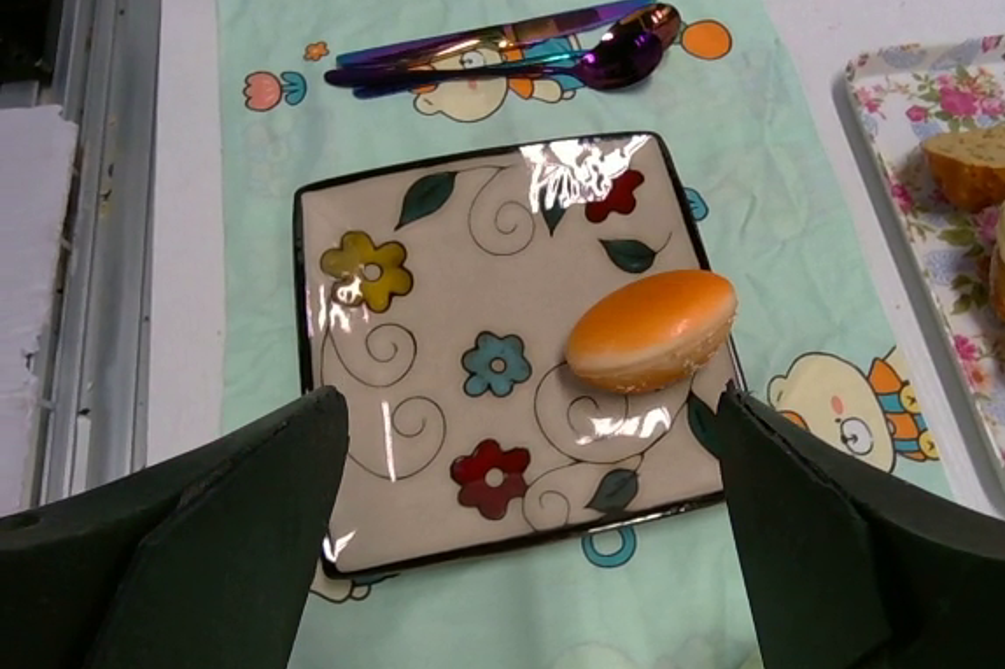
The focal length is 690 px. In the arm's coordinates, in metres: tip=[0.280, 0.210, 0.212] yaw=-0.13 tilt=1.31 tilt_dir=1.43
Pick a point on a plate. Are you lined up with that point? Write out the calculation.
Plate: pixel (449, 274)
Where the gripper would land if lowered straight down: (527, 526)
Gap right in the picture ≈ -0.046 m
Gap up in the picture ≈ 0.132 m
Picture right, in the arm's axes = (cos(yaw), sin(yaw)) = (cos(-0.13), sin(-0.13)) = (0.992, -0.130)
Picture up, in the arm's axes = (-sin(yaw), cos(yaw)) = (0.130, 0.992)
Move = gap right × picture right + gap up × picture up = -0.046 × (0.992, -0.130) + 0.132 × (0.130, 0.992) = (-0.028, 0.137) m
Goal = tip + move = (0.280, 0.210) + (-0.028, 0.137) = (0.252, 0.347) m
Distance to move = √((-0.028)² + 0.137²) = 0.140 m
Lined up (within 0.02 m)? 0.140 ≥ 0.02, so no
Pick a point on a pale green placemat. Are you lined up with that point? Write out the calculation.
Pale green placemat: pixel (557, 641)
Where the gripper would land if lowered straight down: (527, 526)
Gap right in the picture ≈ 0.015 m
Gap up in the picture ≈ -0.048 m
Picture right, in the arm's axes = (cos(yaw), sin(yaw)) = (cos(-0.13), sin(-0.13)) = (0.992, -0.130)
Picture up, in the arm's axes = (-sin(yaw), cos(yaw)) = (0.130, 0.992)
Move = gap right × picture right + gap up × picture up = 0.015 × (0.992, -0.130) + (-0.048) × (0.130, 0.992) = (0.009, -0.050) m
Goal = tip + move = (0.280, 0.210) + (0.009, -0.050) = (0.289, 0.160) m
Distance to move = √(0.009² + (-0.050)²) = 0.051 m
Lined up (within 0.02 m)? 0.051 ≥ 0.02, so no
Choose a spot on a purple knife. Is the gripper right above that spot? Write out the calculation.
Purple knife: pixel (519, 34)
Where the gripper would land if lowered straight down: (527, 526)
Gap right in the picture ≈ -0.014 m
Gap up in the picture ≈ 0.314 m
Picture right, in the arm's axes = (cos(yaw), sin(yaw)) = (cos(-0.13), sin(-0.13)) = (0.992, -0.130)
Picture up, in the arm's axes = (-sin(yaw), cos(yaw)) = (0.130, 0.992)
Move = gap right × picture right + gap up × picture up = -0.014 × (0.992, -0.130) + 0.314 × (0.130, 0.992) = (0.027, 0.313) m
Goal = tip + move = (0.280, 0.210) + (0.027, 0.313) = (0.307, 0.523) m
Distance to move = √(0.027² + 0.313²) = 0.314 m
Lined up (within 0.02 m)? 0.314 ≥ 0.02, so no
